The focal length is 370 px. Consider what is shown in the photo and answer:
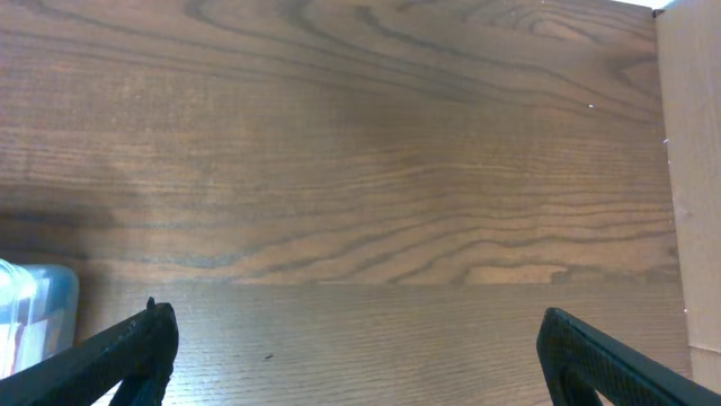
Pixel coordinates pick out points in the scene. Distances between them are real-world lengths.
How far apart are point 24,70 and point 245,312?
28.0 centimetres

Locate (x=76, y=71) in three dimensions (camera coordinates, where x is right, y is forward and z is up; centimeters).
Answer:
(-24.7, 31.8, 11.4)

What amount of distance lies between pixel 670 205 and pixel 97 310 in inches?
24.46

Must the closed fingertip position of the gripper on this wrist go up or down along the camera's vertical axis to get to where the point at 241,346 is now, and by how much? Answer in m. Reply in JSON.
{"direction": "down", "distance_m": 0.092}

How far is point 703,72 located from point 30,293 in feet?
2.22

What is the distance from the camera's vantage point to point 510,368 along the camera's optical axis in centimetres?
36.9

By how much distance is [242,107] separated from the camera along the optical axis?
1.134 feet

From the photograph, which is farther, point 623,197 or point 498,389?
point 623,197

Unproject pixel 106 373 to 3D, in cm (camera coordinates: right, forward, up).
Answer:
(-4.9, 7.0, -3.3)

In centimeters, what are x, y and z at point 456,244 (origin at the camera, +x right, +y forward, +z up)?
(10.2, 37.4, -4.4)

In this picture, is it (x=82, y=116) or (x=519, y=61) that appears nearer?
(x=82, y=116)

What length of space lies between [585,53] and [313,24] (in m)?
0.33

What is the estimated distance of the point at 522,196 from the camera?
1.308 ft

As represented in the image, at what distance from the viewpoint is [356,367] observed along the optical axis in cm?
33.6

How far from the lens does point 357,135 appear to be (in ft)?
1.20

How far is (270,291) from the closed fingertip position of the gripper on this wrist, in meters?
0.25

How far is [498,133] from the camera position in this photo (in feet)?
1.32

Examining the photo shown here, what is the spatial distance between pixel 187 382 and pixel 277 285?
107mm

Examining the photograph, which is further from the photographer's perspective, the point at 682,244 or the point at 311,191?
the point at 682,244

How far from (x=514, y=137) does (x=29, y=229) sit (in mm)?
466

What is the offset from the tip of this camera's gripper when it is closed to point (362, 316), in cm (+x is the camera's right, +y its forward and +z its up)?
(0.5, 24.9, -7.3)

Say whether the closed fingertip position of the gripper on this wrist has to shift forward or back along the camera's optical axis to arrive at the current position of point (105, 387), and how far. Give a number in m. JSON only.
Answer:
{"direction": "back", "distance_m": 0.025}

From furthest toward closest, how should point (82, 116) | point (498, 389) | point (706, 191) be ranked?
1. point (706, 191)
2. point (498, 389)
3. point (82, 116)

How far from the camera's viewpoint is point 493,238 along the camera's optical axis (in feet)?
1.26

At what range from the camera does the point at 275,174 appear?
0.34 meters

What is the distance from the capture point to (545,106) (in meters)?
0.42

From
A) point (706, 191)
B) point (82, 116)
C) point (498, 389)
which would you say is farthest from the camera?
point (706, 191)
